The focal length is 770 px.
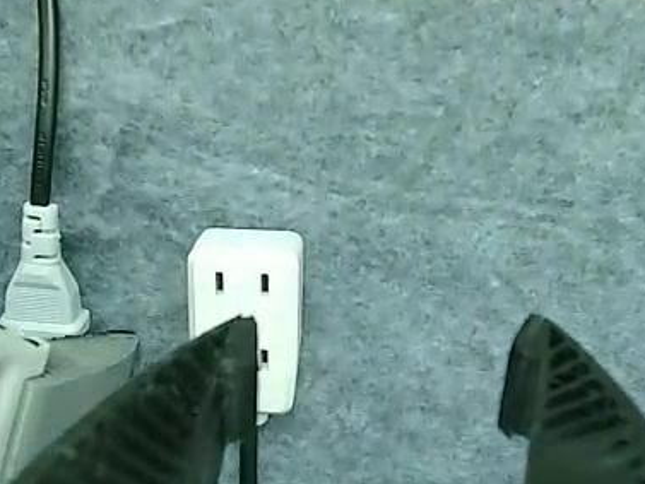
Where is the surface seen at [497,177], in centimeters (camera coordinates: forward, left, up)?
(21.9, -5.0, 1.9)

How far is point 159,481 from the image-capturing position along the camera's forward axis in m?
0.094

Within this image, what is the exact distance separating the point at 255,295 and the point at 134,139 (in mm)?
57

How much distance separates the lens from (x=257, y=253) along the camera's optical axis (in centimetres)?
20.4

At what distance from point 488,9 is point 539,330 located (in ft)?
0.374

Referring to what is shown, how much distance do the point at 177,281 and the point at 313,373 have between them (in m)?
0.049

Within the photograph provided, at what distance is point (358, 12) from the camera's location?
0.209 m

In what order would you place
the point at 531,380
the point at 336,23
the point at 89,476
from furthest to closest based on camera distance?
the point at 336,23 → the point at 531,380 → the point at 89,476

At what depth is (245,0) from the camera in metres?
0.209

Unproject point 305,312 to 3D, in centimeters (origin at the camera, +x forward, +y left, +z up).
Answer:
(22.8, 0.5, -2.1)

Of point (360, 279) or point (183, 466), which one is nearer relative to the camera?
point (183, 466)

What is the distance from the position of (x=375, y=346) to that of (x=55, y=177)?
0.345 feet

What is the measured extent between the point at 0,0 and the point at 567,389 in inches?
7.08

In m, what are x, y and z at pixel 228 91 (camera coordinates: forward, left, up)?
(0.214, 0.026, 0.042)

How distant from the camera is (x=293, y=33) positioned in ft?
0.690

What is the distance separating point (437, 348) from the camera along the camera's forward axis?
0.230 m

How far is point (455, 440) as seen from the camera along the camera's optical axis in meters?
0.237

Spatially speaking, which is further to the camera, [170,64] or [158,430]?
[170,64]

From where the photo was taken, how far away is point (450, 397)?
9.21 inches

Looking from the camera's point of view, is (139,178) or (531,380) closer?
(531,380)

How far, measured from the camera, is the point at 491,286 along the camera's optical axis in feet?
0.741

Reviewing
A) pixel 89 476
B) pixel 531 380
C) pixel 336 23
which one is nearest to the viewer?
pixel 89 476

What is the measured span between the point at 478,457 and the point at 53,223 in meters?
0.143
